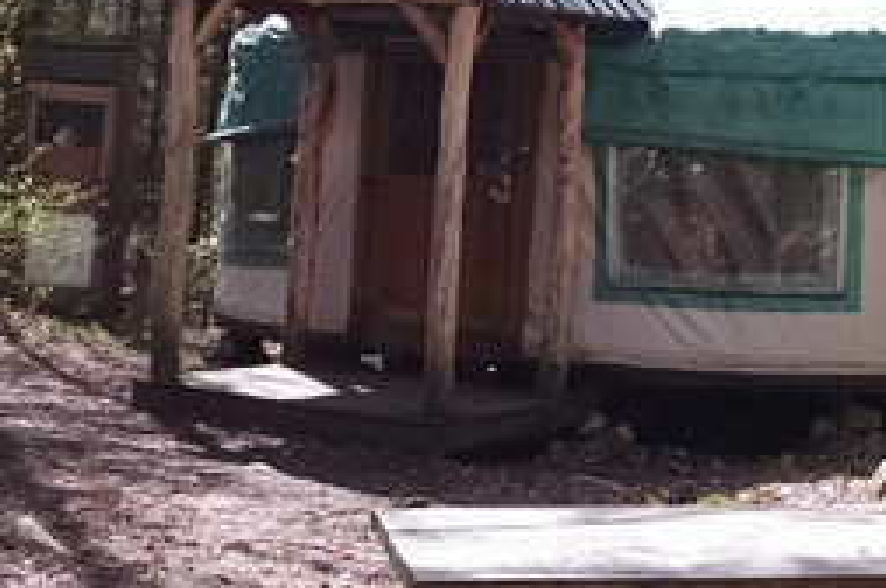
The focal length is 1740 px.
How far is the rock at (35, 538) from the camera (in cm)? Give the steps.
Edge pixels: (14, 515), (61, 558)
True size ≈ 19.6 cm
Size in pixels = sqrt((61 - 14)^2 + (558 - 515)^2) = 64 px
Depth = focal length * true size / size in pixels = 1740 * 19.6 / 64 = 532.9 cm
